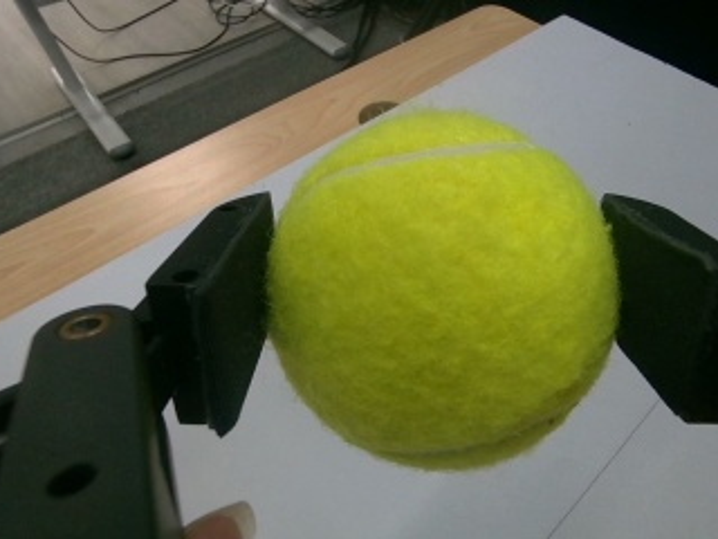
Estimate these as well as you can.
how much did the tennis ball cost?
can't tell from the photo
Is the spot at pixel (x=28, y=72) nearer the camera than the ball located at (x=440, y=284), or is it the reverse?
the ball located at (x=440, y=284)
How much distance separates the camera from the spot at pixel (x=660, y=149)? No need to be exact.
around 381 mm
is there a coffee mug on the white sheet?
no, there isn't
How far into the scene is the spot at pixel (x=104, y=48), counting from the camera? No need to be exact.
around 1791 mm
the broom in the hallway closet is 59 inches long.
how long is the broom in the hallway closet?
59 inches
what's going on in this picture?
a black gripper is holding a yellow-green tennis ball over a white sheet on a wooden table, with cables and metal legs on the floor behind and a fingertip at the bottom edge.
